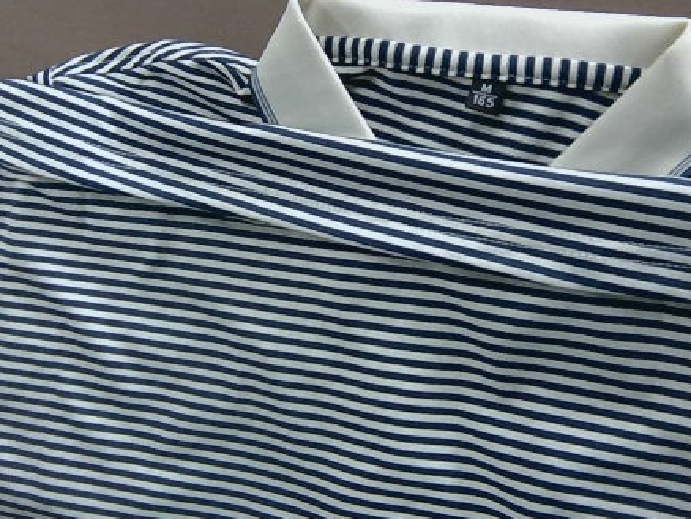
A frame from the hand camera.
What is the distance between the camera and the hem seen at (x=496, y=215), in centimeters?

Looks like 27 cm.

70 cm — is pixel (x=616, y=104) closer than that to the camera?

Yes.

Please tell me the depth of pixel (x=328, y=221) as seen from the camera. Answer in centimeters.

Close to 29 cm.

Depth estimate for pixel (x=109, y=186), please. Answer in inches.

Approximately 13 in.

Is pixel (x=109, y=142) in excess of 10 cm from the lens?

Yes.

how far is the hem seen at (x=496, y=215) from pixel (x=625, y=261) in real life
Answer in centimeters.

Somewhere around 5 cm.

